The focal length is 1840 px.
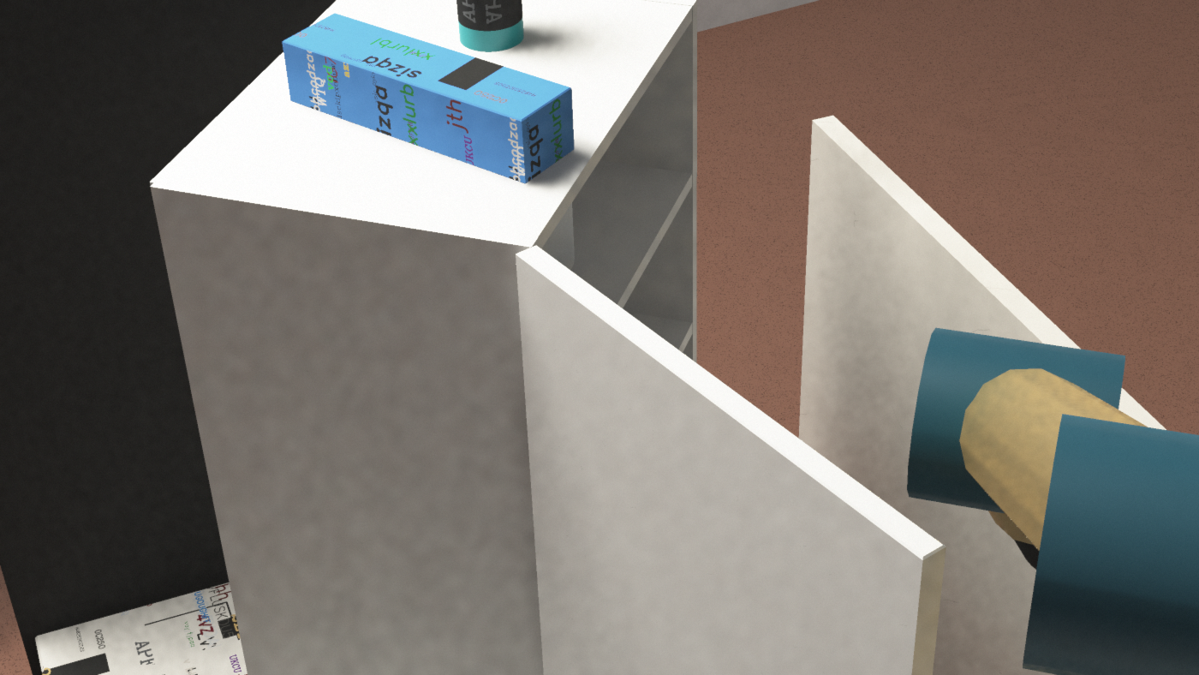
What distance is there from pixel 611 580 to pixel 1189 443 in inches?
17.13

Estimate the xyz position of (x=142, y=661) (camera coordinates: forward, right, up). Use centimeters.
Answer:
(149.6, -37.2, -26.4)

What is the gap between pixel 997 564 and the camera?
1437mm

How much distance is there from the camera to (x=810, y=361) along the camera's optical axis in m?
1.69

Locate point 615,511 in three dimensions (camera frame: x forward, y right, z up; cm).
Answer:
(101.4, 0.9, -9.6)

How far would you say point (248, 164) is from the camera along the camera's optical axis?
3.557ft

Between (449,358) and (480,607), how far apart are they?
0.647ft

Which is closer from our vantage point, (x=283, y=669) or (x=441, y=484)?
(x=441, y=484)

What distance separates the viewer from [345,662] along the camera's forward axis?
1.25 meters

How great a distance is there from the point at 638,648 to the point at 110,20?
0.57 meters

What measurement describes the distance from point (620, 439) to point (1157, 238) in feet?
7.56

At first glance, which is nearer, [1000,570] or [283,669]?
[283,669]

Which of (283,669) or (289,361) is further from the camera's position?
(283,669)

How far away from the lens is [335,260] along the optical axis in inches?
41.39

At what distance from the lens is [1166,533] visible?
655 mm

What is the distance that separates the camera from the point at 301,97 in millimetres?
1137

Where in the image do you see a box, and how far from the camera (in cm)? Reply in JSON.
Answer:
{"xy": [431, 96], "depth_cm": 106.6}

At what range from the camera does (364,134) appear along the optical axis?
1.11 m
